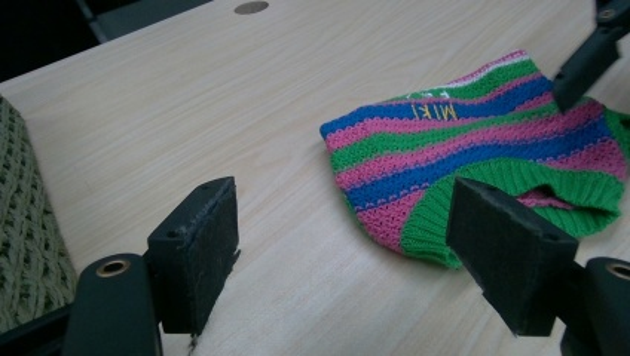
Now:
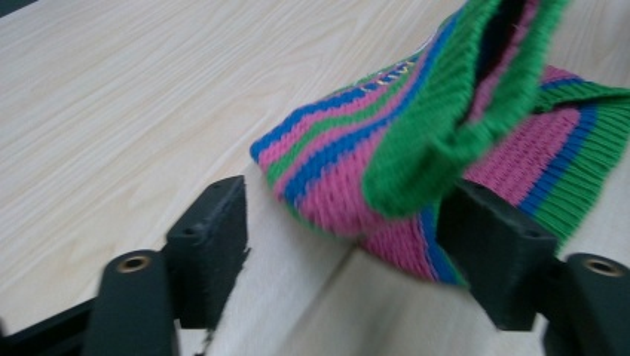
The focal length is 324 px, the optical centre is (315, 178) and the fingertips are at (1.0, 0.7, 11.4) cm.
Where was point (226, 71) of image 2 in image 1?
[332, 79]
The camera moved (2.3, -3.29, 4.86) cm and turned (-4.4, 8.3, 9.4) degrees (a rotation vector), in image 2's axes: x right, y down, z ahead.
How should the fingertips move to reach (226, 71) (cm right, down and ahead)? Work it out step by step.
In image 1: (332, 79)
Lens distortion: small
Corrected for the turn = (332, 79) rotated by (4.4, -8.3, -9.4) degrees = (266, 53)
Shift in x = 266 − 226 = 40 px
Pixels from centre = 266 − 315 = -49 px
Depth = (focal length × move right − pixels from centre × move ahead) / shift = (324 × 2.3 − (-49) × 4.86) / 40 = (745.2 − (-238.14)) / 40 = 983.34 / 40 = 24.6 cm
Right of the camera = (x − centre x) × depth / focal length = (226 − 315) × 24.6 / 324 = -6.8 cm
Down from the camera = (y − centre y) × depth / focal length = (71 − 178) × 24.6 / 324 = -8.1 cm
Offset = (right, down, depth) − fingertips = (-6.8, -8.1, 24.6) − (1.0, 0.7, 11.4) = (-7.8, -8.8, 13.2) cm
Is that point where the fingertips would close? no
